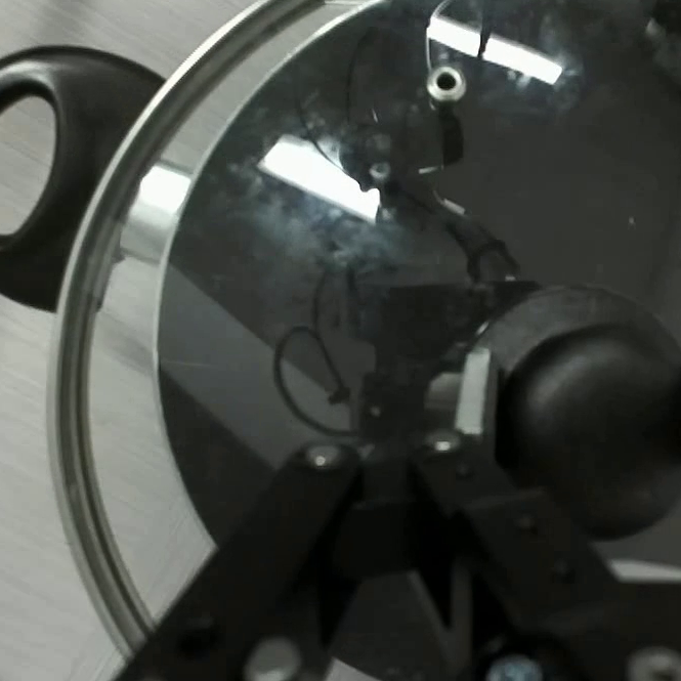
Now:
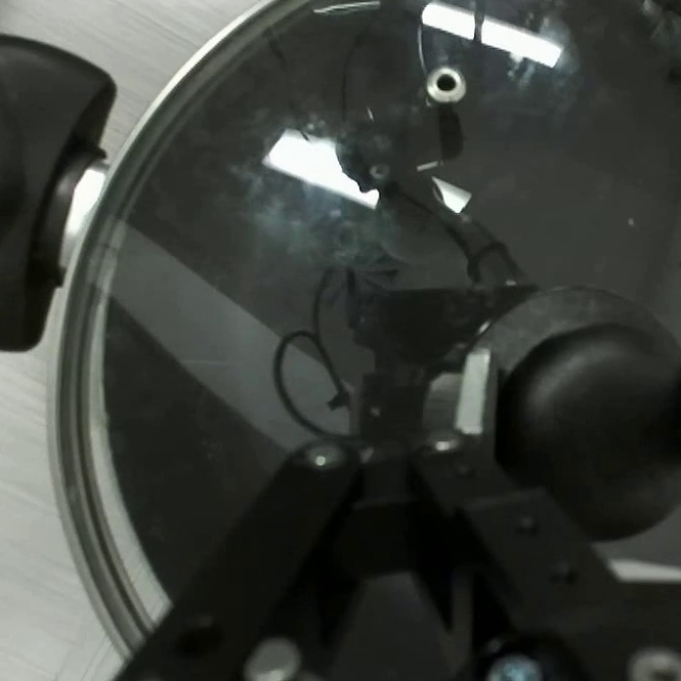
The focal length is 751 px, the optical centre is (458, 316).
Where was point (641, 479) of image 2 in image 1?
moved
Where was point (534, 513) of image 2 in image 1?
on the gripper
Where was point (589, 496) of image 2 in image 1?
moved
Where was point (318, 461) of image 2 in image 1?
on the gripper
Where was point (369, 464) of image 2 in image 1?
on the gripper
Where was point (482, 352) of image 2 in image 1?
moved
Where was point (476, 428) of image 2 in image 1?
on the gripper
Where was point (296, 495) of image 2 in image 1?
on the gripper
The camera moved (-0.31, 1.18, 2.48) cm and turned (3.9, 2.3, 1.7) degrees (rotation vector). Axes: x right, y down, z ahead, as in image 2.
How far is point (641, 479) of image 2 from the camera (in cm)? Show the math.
In image 1: it moved, so can't triangulate
Estimated depth ≈ 15.9 cm
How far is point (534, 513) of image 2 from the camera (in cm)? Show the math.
In image 1: it moves with the camera, so can't triangulate
Estimated depth ≈ 10.0 cm
